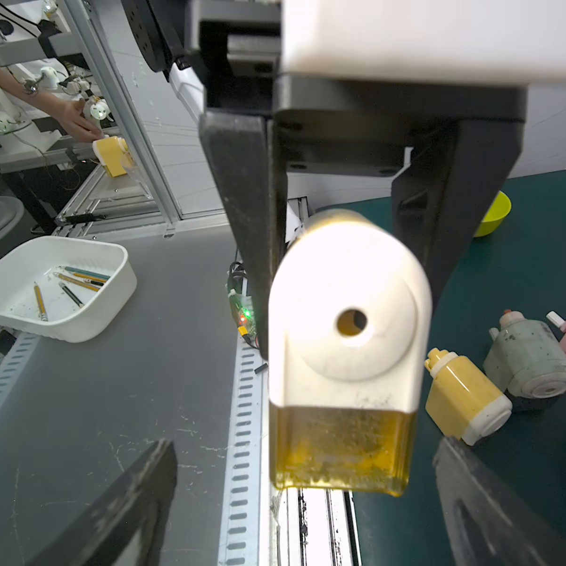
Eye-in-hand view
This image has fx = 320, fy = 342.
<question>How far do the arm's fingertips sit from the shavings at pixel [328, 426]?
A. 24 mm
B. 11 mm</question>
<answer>B</answer>
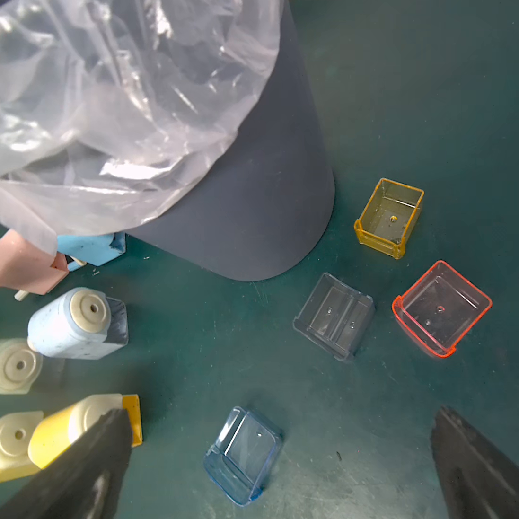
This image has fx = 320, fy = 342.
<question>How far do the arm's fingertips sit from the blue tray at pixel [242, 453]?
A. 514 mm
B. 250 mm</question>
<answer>B</answer>
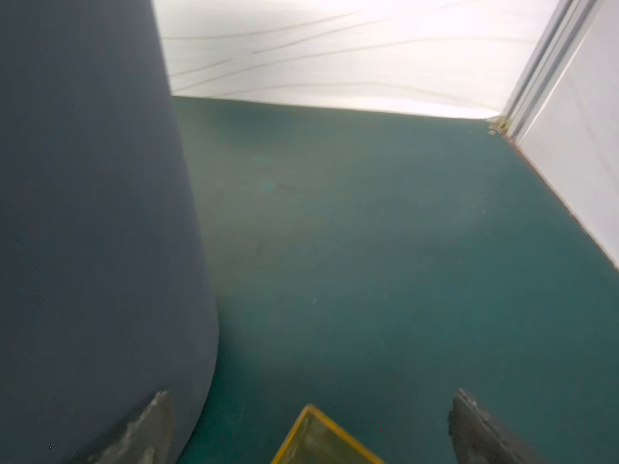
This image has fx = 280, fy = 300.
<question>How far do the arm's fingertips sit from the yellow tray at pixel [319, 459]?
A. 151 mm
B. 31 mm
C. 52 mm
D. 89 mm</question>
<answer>C</answer>
